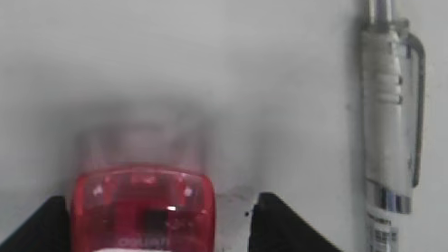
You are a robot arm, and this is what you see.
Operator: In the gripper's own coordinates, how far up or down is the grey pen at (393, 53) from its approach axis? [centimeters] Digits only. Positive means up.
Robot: 4.2
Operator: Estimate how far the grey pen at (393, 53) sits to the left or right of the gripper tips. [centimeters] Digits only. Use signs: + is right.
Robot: 5.7
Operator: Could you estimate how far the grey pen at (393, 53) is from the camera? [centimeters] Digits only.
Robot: 10.8
